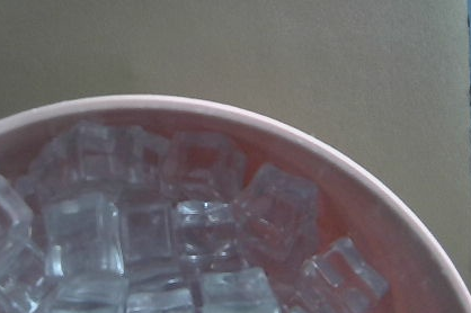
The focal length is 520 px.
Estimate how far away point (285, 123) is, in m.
0.237
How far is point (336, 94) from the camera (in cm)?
23.7
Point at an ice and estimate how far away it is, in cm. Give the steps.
Position in the image: (204, 166)
Edge pixels: (164, 165), (244, 167)
Size in pixels = √((244 - 164)² + (167 - 165)²) = 80 px
Real size ≈ 2.9 cm
Distance = focal length · real size / size in pixels = 520 · 2.9 / 80 = 18.9 cm
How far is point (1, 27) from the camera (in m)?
0.236
